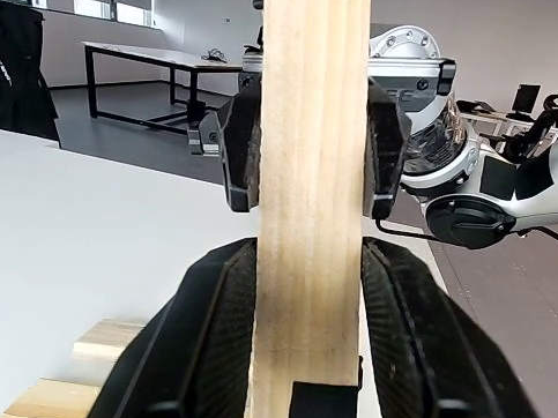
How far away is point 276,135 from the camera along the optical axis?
100 mm

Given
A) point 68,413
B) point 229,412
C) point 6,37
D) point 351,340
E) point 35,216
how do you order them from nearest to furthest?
point 229,412 < point 351,340 < point 68,413 < point 35,216 < point 6,37

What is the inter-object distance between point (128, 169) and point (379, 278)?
688mm

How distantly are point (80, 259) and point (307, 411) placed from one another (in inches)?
15.87

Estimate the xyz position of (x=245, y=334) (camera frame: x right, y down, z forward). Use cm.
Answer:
(-0.8, 3.0, 8.2)

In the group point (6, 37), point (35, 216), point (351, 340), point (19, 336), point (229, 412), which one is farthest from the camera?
point (6, 37)

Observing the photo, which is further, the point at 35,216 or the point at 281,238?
the point at 35,216

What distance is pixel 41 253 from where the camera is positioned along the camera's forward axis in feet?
1.385

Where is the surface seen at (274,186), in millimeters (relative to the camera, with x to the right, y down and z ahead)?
(-1, -6, 94)

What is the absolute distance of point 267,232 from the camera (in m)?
0.093

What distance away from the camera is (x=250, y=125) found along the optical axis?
11.5 centimetres

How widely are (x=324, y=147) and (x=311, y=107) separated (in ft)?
0.051

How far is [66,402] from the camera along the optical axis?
0.246m

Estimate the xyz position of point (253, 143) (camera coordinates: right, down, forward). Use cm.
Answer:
(-0.8, -2.0, 11.2)

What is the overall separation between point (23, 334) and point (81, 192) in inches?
11.95

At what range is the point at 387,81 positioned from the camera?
0.193 m

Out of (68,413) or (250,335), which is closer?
(250,335)

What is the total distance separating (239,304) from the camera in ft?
0.261

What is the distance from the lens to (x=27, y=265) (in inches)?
15.72

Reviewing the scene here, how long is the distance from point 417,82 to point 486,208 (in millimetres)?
157

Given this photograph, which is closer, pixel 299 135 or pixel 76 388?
pixel 299 135

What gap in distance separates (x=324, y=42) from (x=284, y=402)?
0.328ft

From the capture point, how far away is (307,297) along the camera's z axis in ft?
0.300
